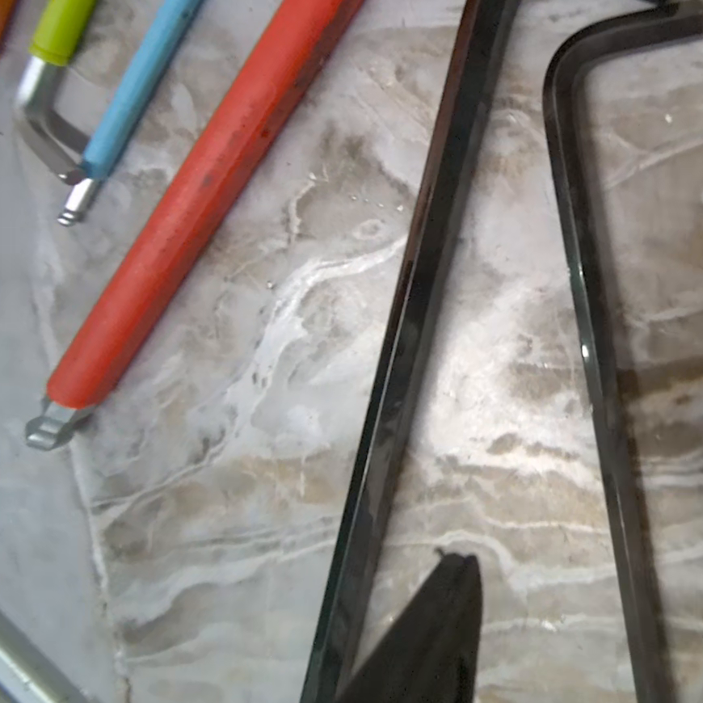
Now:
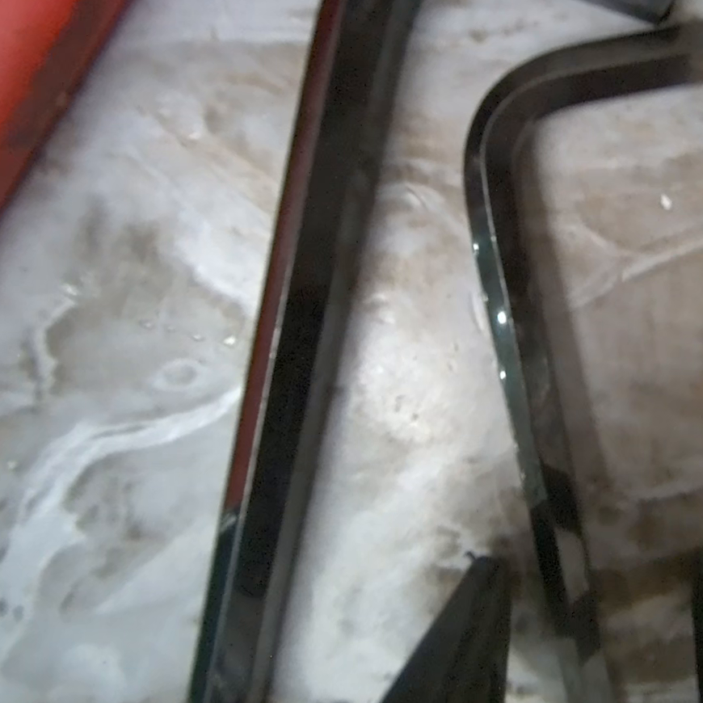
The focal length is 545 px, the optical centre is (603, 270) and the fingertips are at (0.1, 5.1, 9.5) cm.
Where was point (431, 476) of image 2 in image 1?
[515, 299]
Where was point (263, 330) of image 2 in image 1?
[421, 199]
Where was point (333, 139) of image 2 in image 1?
[469, 78]
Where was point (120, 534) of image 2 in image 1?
[327, 332]
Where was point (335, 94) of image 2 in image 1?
[472, 52]
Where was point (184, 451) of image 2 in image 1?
[368, 278]
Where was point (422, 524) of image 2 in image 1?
[508, 332]
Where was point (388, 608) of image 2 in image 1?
[484, 390]
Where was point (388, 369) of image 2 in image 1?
[492, 227]
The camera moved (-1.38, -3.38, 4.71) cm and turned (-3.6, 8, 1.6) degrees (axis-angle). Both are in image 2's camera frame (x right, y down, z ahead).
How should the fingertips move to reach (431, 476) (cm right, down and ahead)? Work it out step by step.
In image 1: (515, 299)
Lens distortion: small
Without the rotation = (515, 299) rotated by (3.6, -8, -1.6) degrees = (435, 269)
Parallax in y = 269 - 476 = -207 px
Pixels from centre = 269 - 270 = -1 px
Depth = (focal length × move down - pixels from centre × move ahead) / parallax = (545 × (-3.38) - (-1) × 4.71) / (-207) = (-1842.1 - (-4.71)) / (-207) = -1837.39 / (-207) = 8.9 cm
Right of the camera ≈ -2.8 cm
Down from the camera ≈ 3.1 cm
From the fingertips = (right, down, depth) - fingertips = (-2.8, 3.1, 8.9) - (0.1, 5.1, 9.5) = (-2.9, -2.0, -0.6) cm
Between the fingers? no
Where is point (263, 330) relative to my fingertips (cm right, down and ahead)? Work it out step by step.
In image 1: (421, 199)
Lens distortion: small, but non-square pixels can throw off triangulation
Estimated depth ≈ 8.1 cm
Right of the camera = (x - centre x) × depth / focal length = (263 - 603) × 8.1 / 545 = -5.1 cm
Down from the camera = (y - centre y) × depth / focal length = (330 - 270) × 8.1 / 545 = 0.9 cm
From the fingertips = (right, down, depth) - fingertips = (-5.1, 0.9, 8.1) - (0.1, 5.1, 9.5) = (-5.2, -4.2, -1.4) cm
Between the fingers? no
